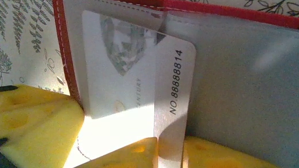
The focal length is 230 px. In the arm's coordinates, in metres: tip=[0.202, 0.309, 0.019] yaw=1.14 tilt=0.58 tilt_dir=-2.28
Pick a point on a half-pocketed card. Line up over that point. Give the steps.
Half-pocketed card: at (174, 85)
Going straight down, the gripper lands at: (170, 147)
Error right in the image: about 0.003 m
Error up in the image: about 0.029 m
Image right, in the arm's axes = (cos(yaw), sin(yaw)) = (cos(1.14), sin(1.14)) = (0.418, 0.909)
Image up, in the arm's axes = (-sin(yaw), cos(yaw)) = (-0.909, 0.418)
Move = error right * image right + error up * image up = 0.003 * (0.418, 0.909) + 0.029 * (-0.909, 0.418) = (-0.025, 0.015) m
Target = tip + move = (0.202, 0.309) + (-0.025, 0.015) = (0.177, 0.324) m
Distance to move = sqrt((-0.025)^2 + 0.015^2) = 0.029 m
Lined up before the move (within 0.02 m)? 0.029 >= 0.02, so no
